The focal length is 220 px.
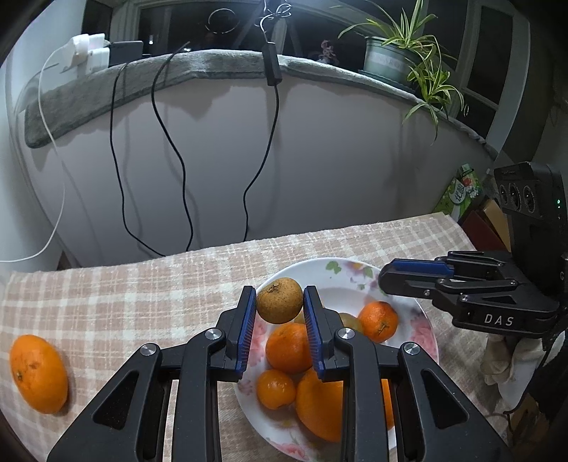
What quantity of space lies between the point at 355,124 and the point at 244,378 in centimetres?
42.7

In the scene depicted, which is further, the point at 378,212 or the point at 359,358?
the point at 378,212

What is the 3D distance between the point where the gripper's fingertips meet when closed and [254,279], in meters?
0.085

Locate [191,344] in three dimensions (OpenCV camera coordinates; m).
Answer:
(-0.033, 0.040, 0.070)

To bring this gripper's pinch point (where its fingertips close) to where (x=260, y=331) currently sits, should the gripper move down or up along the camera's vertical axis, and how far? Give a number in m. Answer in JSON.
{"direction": "down", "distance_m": 0.037}

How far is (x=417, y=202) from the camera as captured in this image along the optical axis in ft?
2.118

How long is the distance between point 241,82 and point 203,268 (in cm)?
25.8

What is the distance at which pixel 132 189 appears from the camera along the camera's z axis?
1.018 ft

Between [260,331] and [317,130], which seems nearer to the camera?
[260,331]

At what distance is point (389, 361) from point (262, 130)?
1.138ft

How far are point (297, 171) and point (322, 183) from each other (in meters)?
0.071

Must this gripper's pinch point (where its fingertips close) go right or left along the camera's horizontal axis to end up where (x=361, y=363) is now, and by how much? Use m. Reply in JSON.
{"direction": "right", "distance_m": 0.027}

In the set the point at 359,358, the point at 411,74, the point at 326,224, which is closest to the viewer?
the point at 359,358

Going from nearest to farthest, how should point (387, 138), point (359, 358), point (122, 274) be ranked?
point (359, 358)
point (122, 274)
point (387, 138)

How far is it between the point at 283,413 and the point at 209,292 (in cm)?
12.5

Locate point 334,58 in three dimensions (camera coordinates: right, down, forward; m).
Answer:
(0.264, -0.855, 0.772)

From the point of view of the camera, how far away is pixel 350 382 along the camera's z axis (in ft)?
0.177

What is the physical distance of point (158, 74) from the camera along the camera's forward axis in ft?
0.600

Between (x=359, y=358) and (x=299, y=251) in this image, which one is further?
(x=299, y=251)

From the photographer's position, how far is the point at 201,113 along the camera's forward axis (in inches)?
10.63

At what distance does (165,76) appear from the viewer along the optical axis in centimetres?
20.1

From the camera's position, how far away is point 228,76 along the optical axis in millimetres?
237

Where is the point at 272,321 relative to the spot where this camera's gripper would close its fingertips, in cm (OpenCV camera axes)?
(-0.4, 1.3, -1.4)

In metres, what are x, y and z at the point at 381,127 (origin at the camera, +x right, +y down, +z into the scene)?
(0.213, -0.229, 0.382)

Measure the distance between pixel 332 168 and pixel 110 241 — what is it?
0.492 metres

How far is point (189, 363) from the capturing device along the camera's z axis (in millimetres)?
60

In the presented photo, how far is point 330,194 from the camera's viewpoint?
48.2 cm
